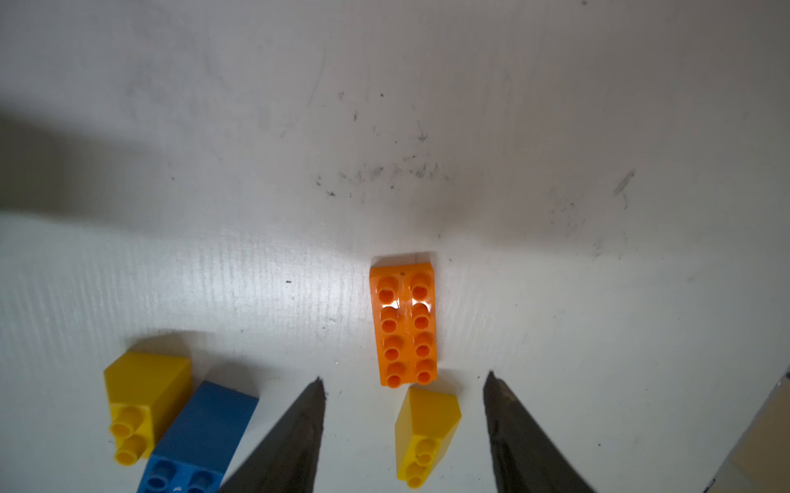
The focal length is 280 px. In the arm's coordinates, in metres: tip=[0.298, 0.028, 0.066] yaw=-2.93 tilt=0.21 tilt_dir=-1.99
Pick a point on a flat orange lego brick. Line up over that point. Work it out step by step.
Flat orange lego brick: pixel (403, 324)
Going straight down, the gripper lands at: (390, 323)
Offset right in the image ≈ 0.007 m
Offset up in the image ≈ -0.002 m
Image right, in the arm's axes = (cos(yaw), sin(yaw)) = (cos(-2.93), sin(-2.93)) = (-0.978, -0.210)
Image up, in the arm's axes = (-sin(yaw), cos(yaw)) = (0.210, -0.978)
Move = offset right × image right + offset up × image up = 0.007 × (-0.978, -0.210) + (-0.002) × (0.210, -0.978) = (-0.007, 0.000) m
Goal = tip + move = (0.298, 0.028) + (-0.007, 0.000) = (0.291, 0.028) m
Length of the move = √((-0.007)² + 0.000²) = 0.007 m
Lined up to begin with (within 0.02 m)? 0.007 < 0.02, so yes
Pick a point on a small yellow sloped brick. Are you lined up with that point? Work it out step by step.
Small yellow sloped brick: pixel (428, 427)
Going straight down, the gripper lands at: (390, 323)
Offset right in the image ≈ 0.020 m
Offset up in the image ≈ -0.060 m
Image right, in the arm's axes = (cos(yaw), sin(yaw)) = (cos(-2.93), sin(-2.93)) = (-0.978, -0.210)
Image up, in the arm's axes = (-sin(yaw), cos(yaw)) = (0.210, -0.978)
Move = offset right × image right + offset up × image up = 0.020 × (-0.978, -0.210) + (-0.060) × (0.210, -0.978) = (-0.032, 0.054) m
Goal = tip + move = (0.298, 0.028) + (-0.032, 0.054) = (0.266, 0.082) m
Length of the move = √((-0.032)² + 0.054²) = 0.063 m
Lined up (within 0.02 m)? 0.063 ≥ 0.02, so no
